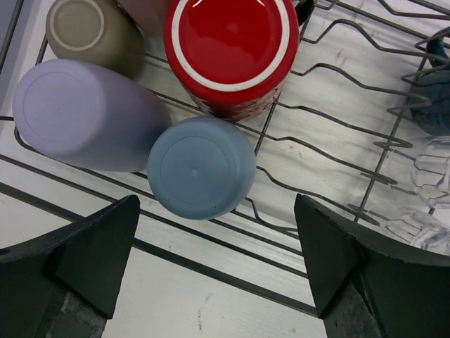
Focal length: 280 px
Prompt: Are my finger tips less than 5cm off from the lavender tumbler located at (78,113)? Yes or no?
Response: No.

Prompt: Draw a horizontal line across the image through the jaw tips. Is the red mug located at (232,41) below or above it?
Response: Above.

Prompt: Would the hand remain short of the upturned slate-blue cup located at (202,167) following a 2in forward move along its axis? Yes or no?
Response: No.

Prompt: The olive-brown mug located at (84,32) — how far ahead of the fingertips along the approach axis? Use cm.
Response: 13.0cm.

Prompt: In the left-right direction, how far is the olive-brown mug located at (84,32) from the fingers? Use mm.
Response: Left 98mm.

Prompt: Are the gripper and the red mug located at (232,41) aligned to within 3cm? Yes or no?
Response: No.

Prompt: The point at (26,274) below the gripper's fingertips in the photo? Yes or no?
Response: Yes.

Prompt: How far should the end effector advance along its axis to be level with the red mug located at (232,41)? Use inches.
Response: 3.3in.

